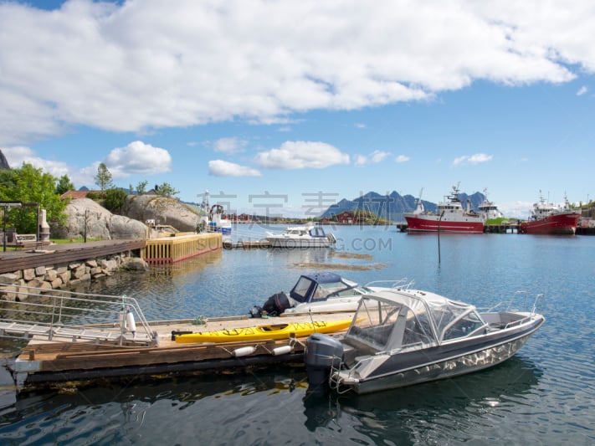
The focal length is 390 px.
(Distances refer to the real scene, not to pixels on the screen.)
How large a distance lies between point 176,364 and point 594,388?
37.7 ft

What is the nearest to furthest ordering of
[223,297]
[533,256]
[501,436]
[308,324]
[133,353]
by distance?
[501,436] → [133,353] → [308,324] → [223,297] → [533,256]

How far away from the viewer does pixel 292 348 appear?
1146 cm

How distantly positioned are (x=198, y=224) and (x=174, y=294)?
4283cm

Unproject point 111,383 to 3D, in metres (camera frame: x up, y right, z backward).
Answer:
(-4.21, -4.86, -10.09)

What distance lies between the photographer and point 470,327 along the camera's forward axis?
11.2 m

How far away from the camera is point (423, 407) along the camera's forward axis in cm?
950

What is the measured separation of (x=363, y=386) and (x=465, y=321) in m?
3.73

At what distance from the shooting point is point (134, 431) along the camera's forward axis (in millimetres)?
8175

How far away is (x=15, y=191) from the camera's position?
32829 mm

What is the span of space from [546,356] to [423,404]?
6.39m

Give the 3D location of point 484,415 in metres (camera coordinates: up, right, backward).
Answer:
(-4.61, 4.49, -9.33)

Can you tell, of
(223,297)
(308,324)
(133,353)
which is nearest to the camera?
(133,353)

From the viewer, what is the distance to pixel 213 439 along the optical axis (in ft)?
26.2

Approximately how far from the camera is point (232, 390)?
33.6ft

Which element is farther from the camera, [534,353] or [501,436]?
[534,353]

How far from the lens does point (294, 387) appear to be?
414 inches

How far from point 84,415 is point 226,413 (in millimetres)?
3159

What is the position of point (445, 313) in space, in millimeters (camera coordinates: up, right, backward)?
(-2545, 4159, -10938)

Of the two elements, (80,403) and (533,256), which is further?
(533,256)

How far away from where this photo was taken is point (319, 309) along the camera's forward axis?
15265 mm

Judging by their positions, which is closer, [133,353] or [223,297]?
[133,353]

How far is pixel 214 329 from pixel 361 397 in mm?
5125
